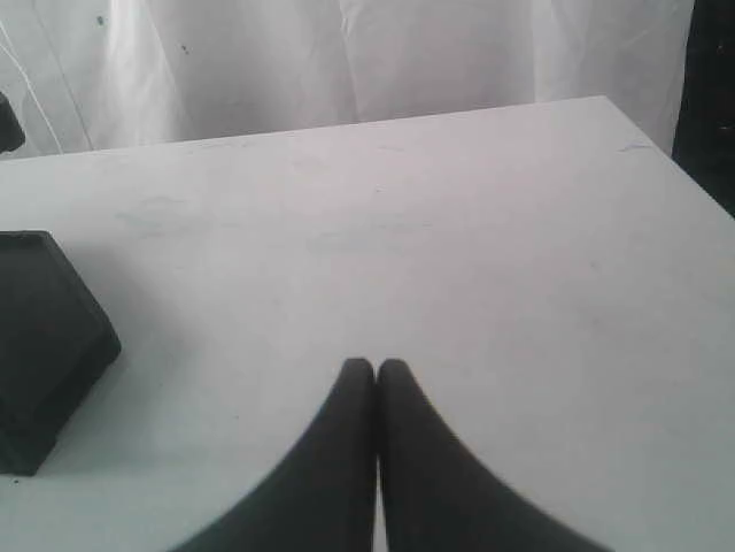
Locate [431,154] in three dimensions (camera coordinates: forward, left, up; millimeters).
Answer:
(650, -75, 111)

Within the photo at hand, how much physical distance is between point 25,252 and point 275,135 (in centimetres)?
34.7

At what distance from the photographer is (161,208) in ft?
1.918

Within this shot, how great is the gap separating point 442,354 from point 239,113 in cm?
53.6

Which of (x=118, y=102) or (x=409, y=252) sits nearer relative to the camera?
(x=409, y=252)

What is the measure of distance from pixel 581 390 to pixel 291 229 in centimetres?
29.3

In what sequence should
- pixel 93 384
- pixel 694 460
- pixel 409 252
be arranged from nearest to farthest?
1. pixel 694 460
2. pixel 93 384
3. pixel 409 252

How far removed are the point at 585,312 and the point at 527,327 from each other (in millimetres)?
44

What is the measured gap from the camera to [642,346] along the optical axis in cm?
36.4

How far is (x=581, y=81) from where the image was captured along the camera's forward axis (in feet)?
2.436

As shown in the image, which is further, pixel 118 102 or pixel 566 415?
pixel 118 102

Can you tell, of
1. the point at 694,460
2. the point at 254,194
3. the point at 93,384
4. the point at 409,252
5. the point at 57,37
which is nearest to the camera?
the point at 694,460

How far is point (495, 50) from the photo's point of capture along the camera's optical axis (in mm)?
728

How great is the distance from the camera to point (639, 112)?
75.5 centimetres

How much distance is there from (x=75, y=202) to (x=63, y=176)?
0.088 meters

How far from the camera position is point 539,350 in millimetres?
369

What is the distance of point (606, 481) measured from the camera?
11.33 inches

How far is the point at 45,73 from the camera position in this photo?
2.529 feet

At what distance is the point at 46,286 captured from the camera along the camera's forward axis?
0.430 m

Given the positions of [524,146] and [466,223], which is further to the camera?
[524,146]

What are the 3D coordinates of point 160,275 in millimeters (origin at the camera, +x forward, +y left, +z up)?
(479, 173, -20)

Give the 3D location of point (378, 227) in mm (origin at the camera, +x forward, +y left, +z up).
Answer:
(521, -11, 22)

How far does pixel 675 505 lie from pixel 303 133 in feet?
1.919
